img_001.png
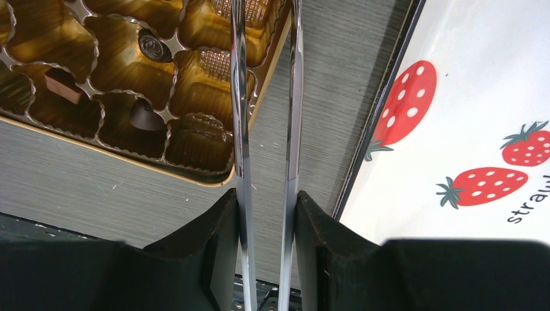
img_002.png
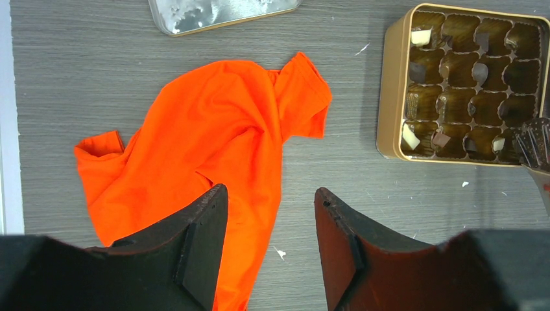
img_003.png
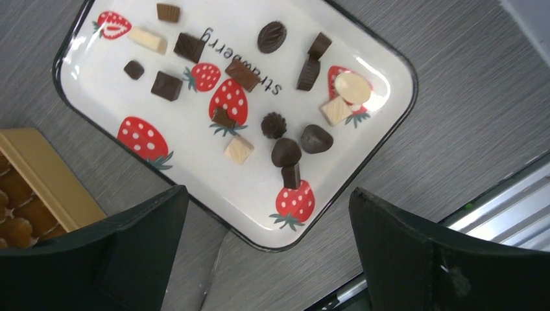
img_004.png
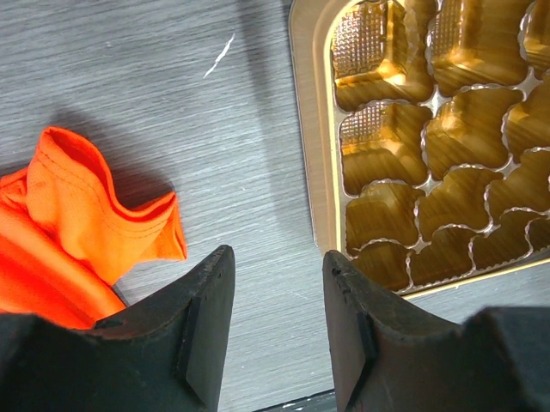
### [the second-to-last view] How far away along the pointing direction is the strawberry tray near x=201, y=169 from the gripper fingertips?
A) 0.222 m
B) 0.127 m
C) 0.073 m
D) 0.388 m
B

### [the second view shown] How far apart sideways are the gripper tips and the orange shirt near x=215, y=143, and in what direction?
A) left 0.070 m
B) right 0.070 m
A

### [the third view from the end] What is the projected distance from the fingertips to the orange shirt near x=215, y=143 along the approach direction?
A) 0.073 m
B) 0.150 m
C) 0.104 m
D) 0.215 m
B

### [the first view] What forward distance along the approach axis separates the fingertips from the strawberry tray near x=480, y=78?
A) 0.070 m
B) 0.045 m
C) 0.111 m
A

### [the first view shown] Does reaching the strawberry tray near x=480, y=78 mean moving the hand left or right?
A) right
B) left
A

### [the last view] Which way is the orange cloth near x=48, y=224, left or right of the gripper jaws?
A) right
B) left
B

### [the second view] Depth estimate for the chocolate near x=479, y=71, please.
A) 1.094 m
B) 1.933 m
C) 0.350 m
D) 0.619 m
C

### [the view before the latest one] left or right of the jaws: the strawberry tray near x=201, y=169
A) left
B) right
A

